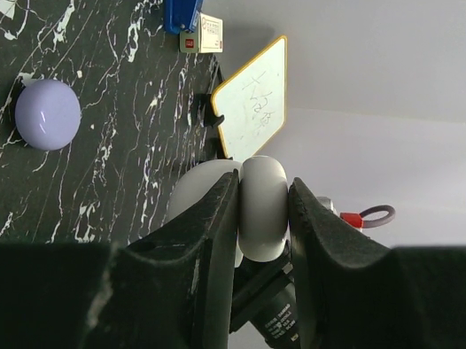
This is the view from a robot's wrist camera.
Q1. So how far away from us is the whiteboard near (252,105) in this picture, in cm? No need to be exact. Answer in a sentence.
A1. The distance from the camera to the whiteboard near (252,105) is 73 cm.

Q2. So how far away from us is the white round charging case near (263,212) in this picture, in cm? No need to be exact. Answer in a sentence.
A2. The distance from the camera to the white round charging case near (263,212) is 13 cm.

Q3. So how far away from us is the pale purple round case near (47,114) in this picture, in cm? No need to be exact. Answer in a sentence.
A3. The distance from the camera to the pale purple round case near (47,114) is 23 cm.

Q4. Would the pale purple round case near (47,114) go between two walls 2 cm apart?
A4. No.

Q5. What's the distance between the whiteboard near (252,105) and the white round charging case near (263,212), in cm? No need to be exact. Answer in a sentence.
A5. The Euclidean distance from the whiteboard near (252,105) to the white round charging case near (263,212) measures 61 cm.

